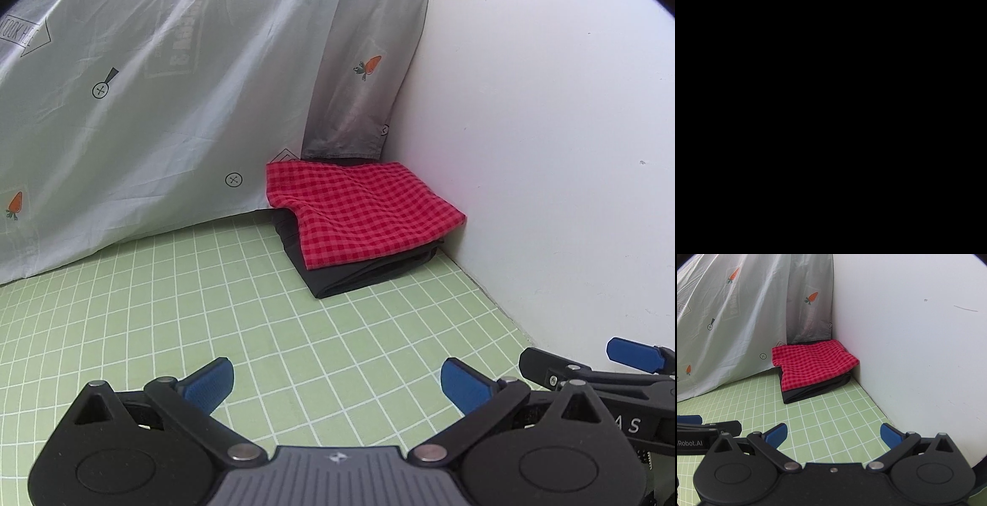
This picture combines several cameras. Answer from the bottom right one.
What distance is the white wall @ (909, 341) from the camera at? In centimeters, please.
22.8 centimeters
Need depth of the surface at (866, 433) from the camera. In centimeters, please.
32.7 centimeters
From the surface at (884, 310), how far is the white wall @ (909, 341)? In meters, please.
0.093 meters
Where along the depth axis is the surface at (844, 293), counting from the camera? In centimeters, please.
40.0 centimeters
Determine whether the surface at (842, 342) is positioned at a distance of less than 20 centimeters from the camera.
nope
